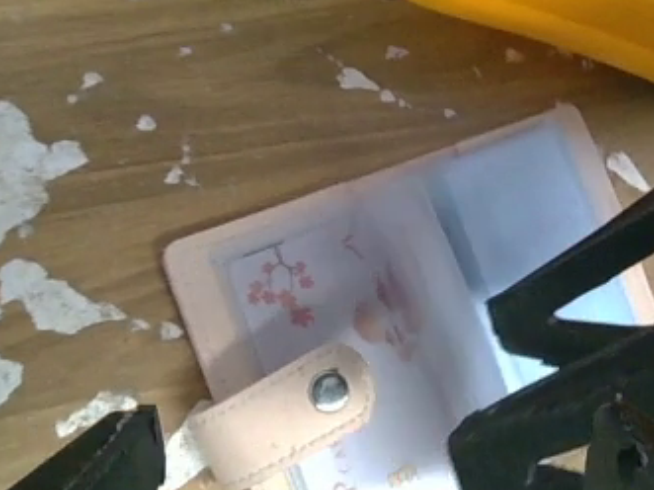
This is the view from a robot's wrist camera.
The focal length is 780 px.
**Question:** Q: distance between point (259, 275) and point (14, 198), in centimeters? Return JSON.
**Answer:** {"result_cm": 6.5}

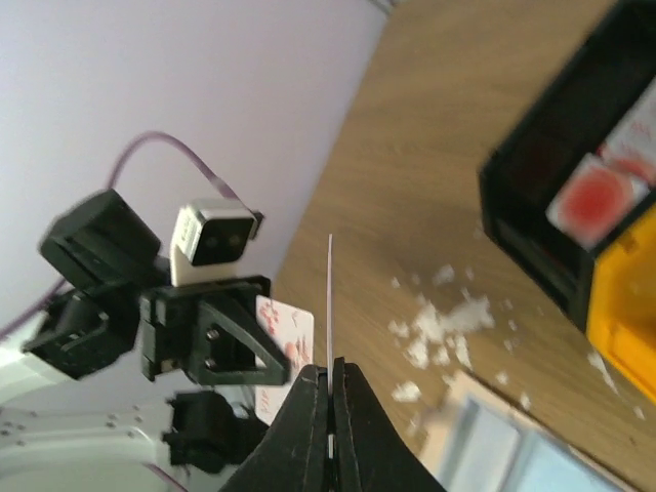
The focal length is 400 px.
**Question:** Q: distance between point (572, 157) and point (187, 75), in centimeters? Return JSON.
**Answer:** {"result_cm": 61.9}

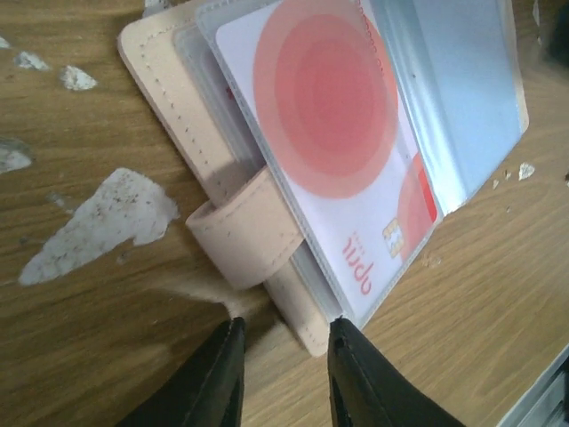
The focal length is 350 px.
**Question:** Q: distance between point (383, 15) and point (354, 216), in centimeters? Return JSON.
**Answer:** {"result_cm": 6.2}

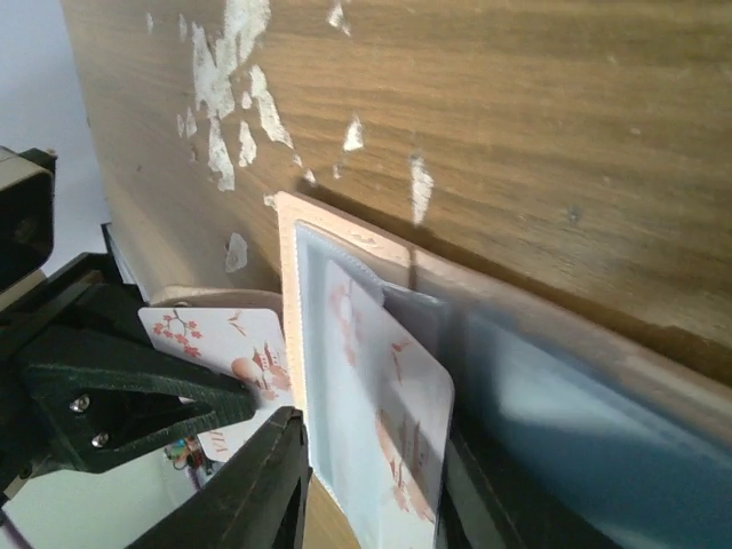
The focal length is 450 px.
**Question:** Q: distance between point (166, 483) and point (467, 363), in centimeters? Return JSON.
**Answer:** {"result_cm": 97.2}

